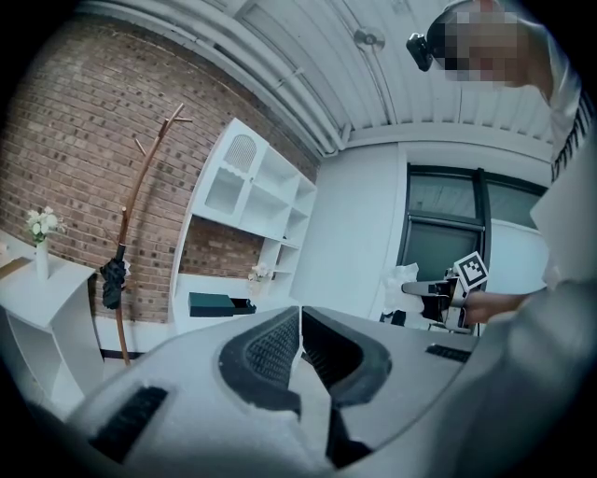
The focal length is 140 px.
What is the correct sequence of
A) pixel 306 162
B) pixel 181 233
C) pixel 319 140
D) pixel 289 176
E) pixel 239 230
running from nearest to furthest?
pixel 181 233
pixel 239 230
pixel 289 176
pixel 319 140
pixel 306 162

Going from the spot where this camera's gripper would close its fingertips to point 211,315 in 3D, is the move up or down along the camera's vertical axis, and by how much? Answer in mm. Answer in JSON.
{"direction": "down", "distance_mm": 358}

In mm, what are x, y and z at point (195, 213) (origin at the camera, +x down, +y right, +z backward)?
(-133, -555, -657)

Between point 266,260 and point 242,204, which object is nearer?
point 242,204

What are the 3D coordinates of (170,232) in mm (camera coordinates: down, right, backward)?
(-36, -899, -789)

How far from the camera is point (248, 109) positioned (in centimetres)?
101.4

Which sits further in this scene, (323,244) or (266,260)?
(323,244)

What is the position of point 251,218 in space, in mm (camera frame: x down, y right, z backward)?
(-167, -411, -1190)

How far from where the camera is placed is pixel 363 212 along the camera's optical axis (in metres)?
1.413

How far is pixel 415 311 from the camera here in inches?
10.06

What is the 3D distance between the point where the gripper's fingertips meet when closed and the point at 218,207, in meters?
0.835

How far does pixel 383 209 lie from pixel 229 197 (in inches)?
54.07

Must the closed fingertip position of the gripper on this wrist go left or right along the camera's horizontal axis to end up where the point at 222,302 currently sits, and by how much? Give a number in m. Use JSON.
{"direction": "left", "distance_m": 0.441}

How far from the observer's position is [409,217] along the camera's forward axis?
1316 millimetres

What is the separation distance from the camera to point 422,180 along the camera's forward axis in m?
1.350

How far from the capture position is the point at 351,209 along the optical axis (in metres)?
1.504

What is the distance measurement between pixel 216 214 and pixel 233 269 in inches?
25.19

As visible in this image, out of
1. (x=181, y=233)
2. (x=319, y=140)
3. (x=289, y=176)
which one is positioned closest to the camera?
(x=181, y=233)

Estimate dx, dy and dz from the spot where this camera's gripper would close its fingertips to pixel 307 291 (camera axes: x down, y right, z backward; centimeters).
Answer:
(56.6, 9.2, -145.6)

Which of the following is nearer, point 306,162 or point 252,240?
point 252,240

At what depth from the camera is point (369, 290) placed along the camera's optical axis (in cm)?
118.9

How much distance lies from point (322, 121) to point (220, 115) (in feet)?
3.101

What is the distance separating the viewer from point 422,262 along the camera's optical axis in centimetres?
116.6

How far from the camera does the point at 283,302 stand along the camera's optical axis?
45.54 inches

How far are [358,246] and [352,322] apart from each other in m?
1.401

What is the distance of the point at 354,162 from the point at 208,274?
2.027 metres

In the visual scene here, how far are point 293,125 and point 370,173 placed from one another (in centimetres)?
106.4
